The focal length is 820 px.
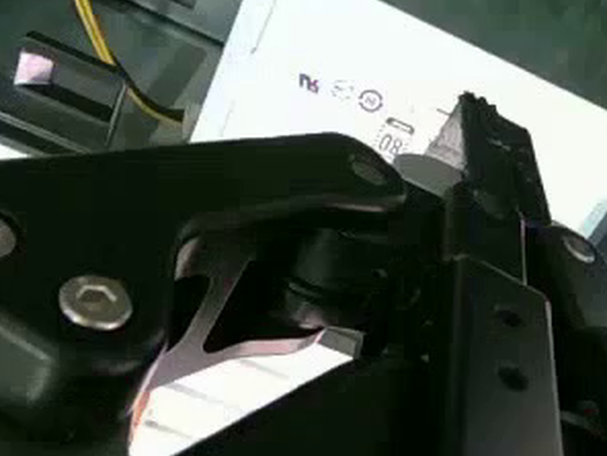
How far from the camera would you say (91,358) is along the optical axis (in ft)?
0.241

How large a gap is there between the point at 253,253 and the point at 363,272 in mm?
17

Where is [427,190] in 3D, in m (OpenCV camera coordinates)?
(0.020, -0.006, 0.131)

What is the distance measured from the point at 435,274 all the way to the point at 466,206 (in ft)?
0.068

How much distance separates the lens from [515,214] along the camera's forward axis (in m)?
0.122

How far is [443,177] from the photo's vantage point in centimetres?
13.7

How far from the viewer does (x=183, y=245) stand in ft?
0.301

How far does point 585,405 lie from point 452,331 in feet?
0.081

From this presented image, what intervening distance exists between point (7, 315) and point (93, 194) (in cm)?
2.1

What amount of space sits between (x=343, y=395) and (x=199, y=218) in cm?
2.6

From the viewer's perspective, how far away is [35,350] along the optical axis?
0.073 metres

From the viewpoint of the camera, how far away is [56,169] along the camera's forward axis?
0.092 m

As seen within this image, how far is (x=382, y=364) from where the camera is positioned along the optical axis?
91 millimetres

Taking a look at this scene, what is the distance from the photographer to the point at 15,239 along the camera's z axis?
82mm

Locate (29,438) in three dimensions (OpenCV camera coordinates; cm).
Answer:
(-2.4, 1.9, 7.8)

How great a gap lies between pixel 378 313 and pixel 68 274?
0.156 ft

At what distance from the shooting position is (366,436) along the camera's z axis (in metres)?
0.080

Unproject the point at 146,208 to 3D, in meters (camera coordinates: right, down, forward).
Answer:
(-0.017, -0.002, 0.093)
